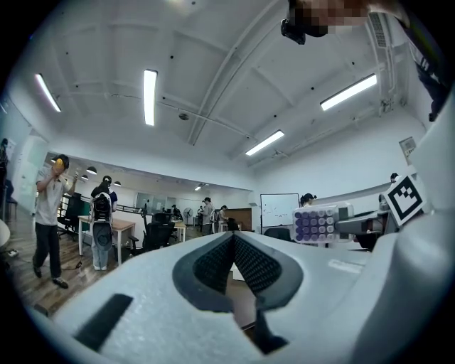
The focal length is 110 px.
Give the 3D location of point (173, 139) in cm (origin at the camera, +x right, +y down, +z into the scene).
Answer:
(-178.7, -130.1, 308.0)

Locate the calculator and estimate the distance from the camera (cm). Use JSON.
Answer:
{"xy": [314, 224], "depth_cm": 20.7}

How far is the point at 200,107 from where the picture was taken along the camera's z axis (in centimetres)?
210.3

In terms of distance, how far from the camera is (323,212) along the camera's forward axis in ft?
0.661

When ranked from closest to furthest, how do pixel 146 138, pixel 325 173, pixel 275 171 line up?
pixel 325 173 < pixel 146 138 < pixel 275 171

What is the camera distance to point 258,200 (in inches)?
161.71

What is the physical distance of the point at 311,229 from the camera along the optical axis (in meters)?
0.212

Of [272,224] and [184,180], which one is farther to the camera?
[184,180]

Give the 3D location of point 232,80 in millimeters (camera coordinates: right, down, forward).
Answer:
(40, -1765, 1490)

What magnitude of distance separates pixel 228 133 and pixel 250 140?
0.707 metres

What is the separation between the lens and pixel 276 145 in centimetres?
313.6

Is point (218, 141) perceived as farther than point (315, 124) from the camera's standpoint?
Yes

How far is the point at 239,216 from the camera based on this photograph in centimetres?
501.8

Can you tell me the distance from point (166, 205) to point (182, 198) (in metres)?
0.936

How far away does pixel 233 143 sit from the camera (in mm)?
3492

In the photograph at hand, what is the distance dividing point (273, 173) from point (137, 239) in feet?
13.222

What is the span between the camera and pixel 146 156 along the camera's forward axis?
8.405ft

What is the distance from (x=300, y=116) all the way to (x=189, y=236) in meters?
5.911
